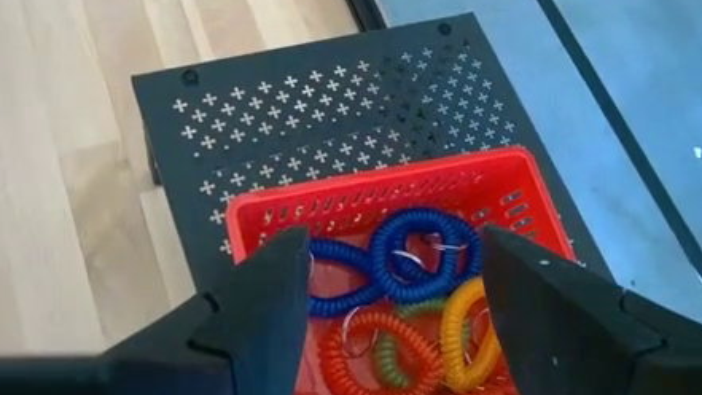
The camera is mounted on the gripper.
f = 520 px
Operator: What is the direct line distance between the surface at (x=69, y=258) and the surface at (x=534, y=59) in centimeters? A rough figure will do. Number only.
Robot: 165
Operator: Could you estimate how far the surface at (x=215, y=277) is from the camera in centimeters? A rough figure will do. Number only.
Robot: 25
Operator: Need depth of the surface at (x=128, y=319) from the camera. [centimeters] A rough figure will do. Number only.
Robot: 37
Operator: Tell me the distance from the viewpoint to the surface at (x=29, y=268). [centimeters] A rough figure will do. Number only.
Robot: 37
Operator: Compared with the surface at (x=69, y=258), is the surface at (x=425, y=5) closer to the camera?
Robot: no
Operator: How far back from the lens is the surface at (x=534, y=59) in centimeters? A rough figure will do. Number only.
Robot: 171
